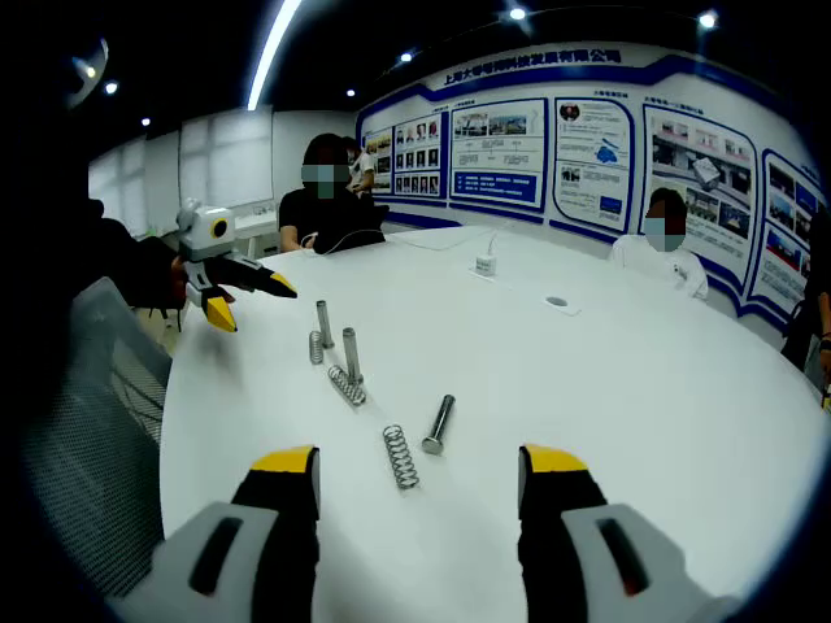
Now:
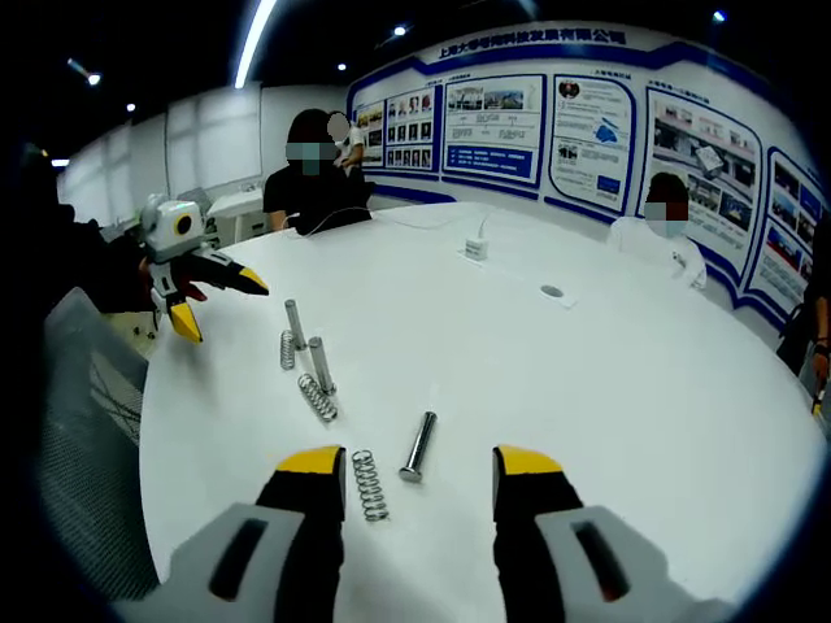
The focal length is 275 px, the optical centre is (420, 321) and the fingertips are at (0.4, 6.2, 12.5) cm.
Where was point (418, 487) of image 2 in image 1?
[439, 460]
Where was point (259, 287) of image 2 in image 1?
[288, 290]
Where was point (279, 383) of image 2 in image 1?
[307, 375]
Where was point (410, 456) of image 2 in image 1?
[435, 429]
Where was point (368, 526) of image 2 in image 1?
[398, 493]
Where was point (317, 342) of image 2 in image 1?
[350, 332]
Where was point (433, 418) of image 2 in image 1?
[452, 401]
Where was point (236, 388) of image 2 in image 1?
[265, 378]
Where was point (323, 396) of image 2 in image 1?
[352, 385]
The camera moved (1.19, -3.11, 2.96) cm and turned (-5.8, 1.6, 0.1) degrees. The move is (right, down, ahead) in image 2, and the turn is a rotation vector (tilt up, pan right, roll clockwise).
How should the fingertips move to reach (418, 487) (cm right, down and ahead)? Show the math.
Same point in image 1: (439, 460)
Lens distortion: too large to triangulate
Estimated depth ≈ 16.3 cm
Right of the camera ≈ -0.1 cm
Down from the camera ≈ 11.4 cm
Offset = (right, down, depth) - fingertips = (-0.1, 11.4, 16.3) - (0.4, 6.2, 12.5) = (-0.5, 5.2, 3.8) cm
Would closing now pinch that exact spot? no
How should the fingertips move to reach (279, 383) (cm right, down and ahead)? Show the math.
Same point in image 1: (307, 375)
Lens distortion: too large to triangulate
Estimated depth ≈ 23.6 cm
Right of the camera ≈ -13.6 cm
Down from the camera ≈ 6.0 cm
Offset = (right, down, depth) - fingertips = (-13.6, 6.0, 23.6) - (0.4, 6.2, 12.5) = (-14.0, -0.2, 11.1) cm
Would closing now pinch that exact spot? no
